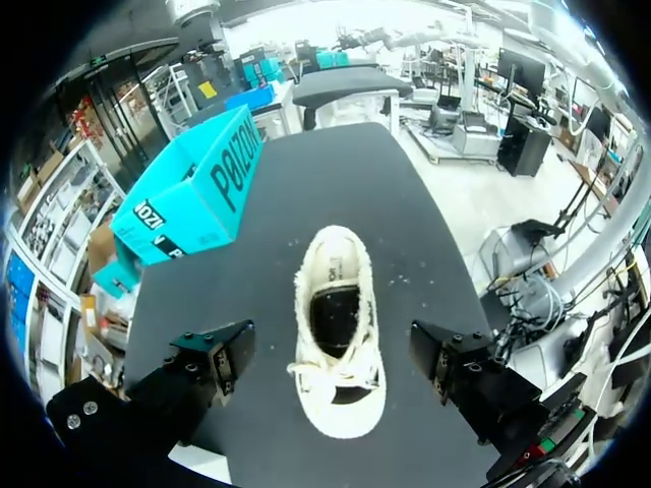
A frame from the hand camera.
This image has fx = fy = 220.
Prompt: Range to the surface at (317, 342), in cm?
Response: Looks like 21.0 cm.

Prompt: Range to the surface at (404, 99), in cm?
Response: Looks like 232.7 cm.

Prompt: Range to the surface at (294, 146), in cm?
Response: Looks like 55.9 cm.

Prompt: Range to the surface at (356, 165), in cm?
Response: Looks like 45.9 cm.

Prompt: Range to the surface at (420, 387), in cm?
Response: Looks like 20.3 cm.

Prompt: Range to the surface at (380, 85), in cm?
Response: Looks like 94.4 cm.

